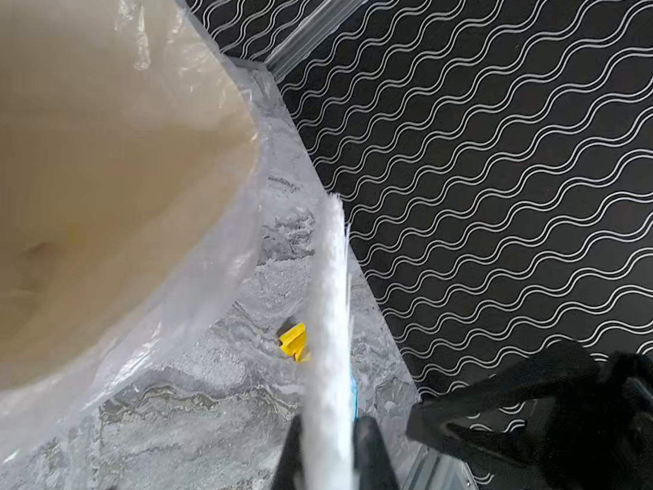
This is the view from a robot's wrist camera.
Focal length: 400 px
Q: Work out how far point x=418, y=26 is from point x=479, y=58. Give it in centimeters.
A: 12.1 centimeters
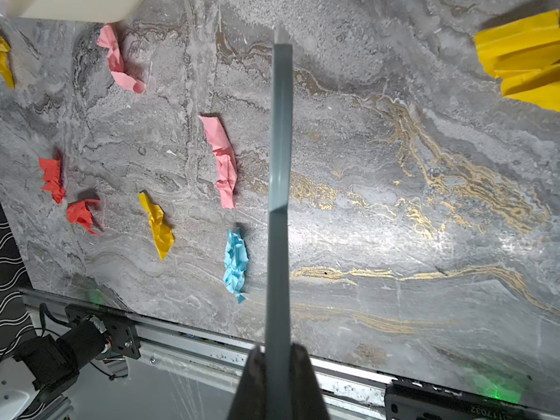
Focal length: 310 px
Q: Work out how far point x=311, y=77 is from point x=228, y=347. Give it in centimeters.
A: 35.5 centimeters
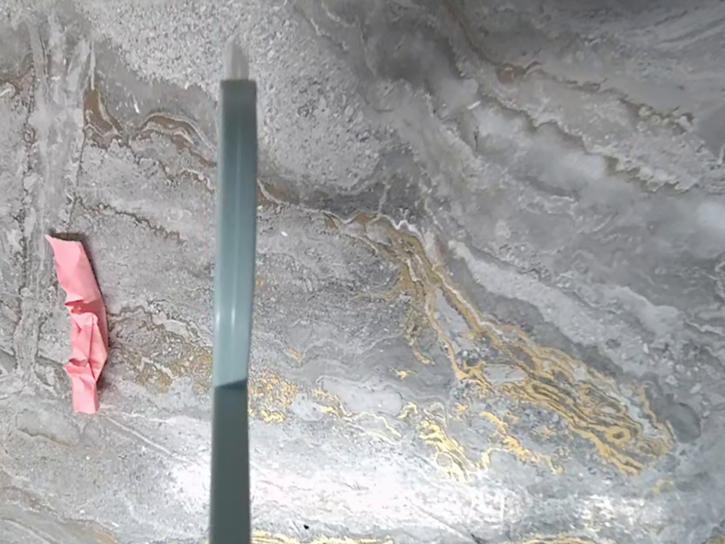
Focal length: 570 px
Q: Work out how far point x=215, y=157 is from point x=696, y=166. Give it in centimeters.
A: 19.6 centimeters
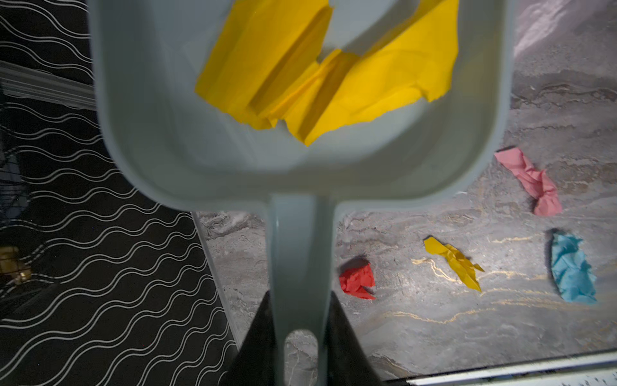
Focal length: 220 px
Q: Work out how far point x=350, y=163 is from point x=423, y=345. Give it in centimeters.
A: 42.0 centimeters
